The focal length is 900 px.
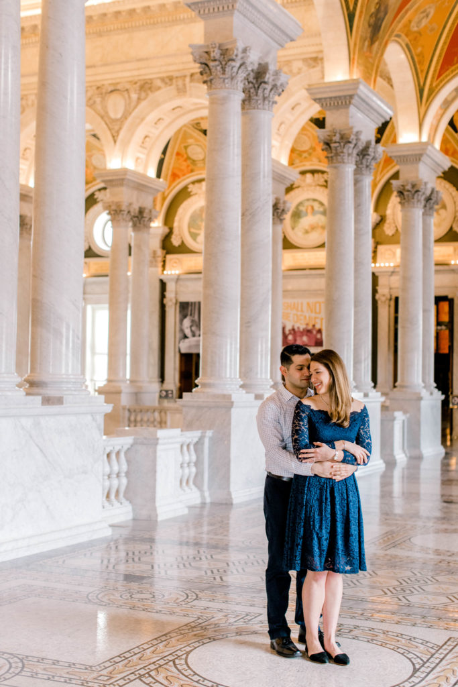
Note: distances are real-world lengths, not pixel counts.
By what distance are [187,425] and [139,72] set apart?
1132 cm

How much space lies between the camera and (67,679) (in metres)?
4.10

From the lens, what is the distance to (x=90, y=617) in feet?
17.2

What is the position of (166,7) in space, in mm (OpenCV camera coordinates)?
(-1299, -6988, 18656)

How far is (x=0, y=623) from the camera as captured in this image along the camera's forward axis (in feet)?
16.7

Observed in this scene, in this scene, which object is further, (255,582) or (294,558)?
(255,582)

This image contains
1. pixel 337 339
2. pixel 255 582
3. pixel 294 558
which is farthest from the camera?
pixel 337 339

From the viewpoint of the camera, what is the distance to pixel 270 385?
12133mm

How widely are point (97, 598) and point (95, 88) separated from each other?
16.6 meters

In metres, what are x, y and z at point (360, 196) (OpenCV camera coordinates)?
(2.34, -2.61, 15.95)

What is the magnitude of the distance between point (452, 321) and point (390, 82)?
6731mm

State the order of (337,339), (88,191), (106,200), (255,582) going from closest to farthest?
1. (255,582)
2. (337,339)
3. (106,200)
4. (88,191)

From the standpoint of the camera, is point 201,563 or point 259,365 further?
point 259,365

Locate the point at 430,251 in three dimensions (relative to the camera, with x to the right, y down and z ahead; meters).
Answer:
(4.50, -2.06, 20.03)

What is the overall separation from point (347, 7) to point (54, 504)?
1063cm

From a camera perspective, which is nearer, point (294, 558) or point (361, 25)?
point (294, 558)

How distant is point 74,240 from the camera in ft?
26.8

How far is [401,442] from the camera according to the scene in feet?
58.0

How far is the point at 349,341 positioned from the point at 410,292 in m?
4.29

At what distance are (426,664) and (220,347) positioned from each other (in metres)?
6.87

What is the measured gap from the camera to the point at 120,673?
417cm

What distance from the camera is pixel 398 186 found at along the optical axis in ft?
61.7

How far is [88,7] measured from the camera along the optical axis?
19.1 m
